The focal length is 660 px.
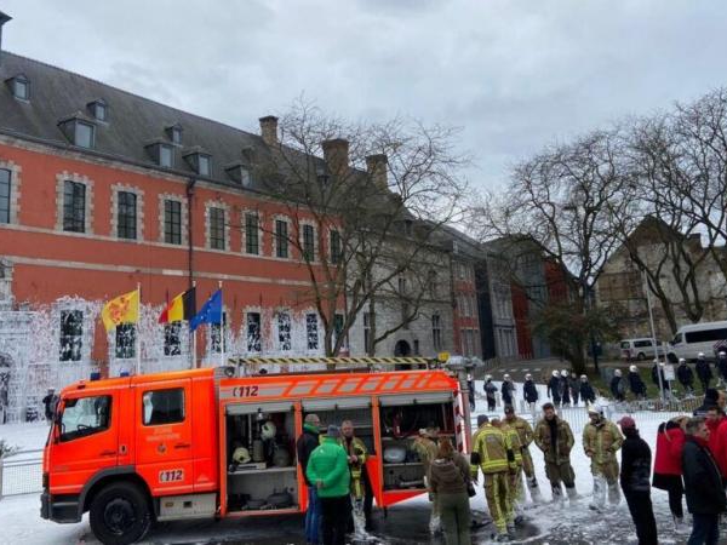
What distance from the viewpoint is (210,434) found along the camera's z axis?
10184mm

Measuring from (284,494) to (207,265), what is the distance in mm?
24247

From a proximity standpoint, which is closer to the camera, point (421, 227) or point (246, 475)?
point (246, 475)

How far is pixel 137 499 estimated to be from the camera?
9.88 metres

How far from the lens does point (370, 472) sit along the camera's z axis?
35.0 ft

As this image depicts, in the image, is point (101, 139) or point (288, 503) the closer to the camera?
point (288, 503)

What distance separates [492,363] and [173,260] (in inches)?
1369

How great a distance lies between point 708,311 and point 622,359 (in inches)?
488

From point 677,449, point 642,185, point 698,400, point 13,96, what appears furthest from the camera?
point 642,185

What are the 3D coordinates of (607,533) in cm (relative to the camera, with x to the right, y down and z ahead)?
(341, 365, 924)

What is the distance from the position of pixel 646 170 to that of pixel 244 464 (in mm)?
29816

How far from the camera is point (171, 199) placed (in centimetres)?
3252

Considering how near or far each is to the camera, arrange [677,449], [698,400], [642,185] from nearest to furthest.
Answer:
[677,449] → [698,400] → [642,185]

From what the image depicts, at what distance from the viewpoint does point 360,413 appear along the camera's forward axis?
11.0 m

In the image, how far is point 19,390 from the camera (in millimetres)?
25289

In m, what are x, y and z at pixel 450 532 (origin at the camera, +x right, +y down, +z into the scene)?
(1.04, 3.13, 7.94)

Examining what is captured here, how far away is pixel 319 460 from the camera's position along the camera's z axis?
8.45m

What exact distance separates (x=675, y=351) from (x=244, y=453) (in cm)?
3657

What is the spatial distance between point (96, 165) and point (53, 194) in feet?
8.24

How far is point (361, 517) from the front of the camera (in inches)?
396

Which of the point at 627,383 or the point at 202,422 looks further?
the point at 627,383

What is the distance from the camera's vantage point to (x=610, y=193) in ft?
114

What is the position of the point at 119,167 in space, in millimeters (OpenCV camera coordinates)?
(-11286, -4843, 30226)
